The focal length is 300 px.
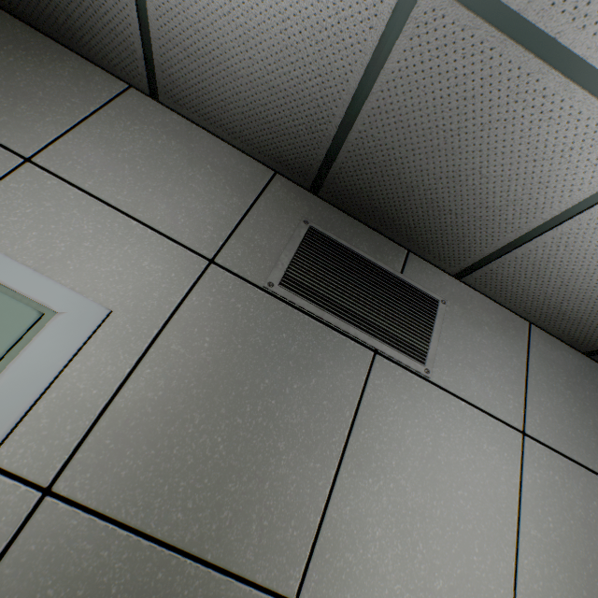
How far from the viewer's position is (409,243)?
1744 mm

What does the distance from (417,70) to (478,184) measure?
539 millimetres

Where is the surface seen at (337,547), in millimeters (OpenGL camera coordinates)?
(148, -949, -1144)

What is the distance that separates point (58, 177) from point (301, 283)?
1.20m

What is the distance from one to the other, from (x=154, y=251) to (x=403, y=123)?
1203 mm

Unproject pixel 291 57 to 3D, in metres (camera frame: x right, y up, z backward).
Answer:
(-0.03, 0.97, -1.20)

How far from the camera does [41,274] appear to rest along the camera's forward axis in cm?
117

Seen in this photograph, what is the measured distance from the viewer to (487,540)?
1319mm

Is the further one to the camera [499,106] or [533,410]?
[533,410]

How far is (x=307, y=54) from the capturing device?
117cm

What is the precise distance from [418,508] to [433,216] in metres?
1.36

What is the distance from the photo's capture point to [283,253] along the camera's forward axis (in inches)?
60.5

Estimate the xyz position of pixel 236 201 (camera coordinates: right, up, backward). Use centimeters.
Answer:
(-33, 52, -158)

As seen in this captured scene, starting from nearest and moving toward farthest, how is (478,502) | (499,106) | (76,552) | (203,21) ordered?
1. (76,552)
2. (499,106)
3. (203,21)
4. (478,502)

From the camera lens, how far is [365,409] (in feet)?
4.51

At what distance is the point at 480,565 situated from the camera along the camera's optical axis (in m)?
1.27

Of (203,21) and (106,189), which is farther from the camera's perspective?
(106,189)

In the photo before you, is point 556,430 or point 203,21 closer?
point 203,21

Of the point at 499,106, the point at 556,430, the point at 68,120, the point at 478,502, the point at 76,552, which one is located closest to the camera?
the point at 76,552

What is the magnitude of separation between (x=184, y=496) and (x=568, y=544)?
1791 mm

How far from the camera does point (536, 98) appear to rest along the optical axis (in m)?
1.00

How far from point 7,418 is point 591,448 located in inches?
108

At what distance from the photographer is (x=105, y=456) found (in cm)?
104
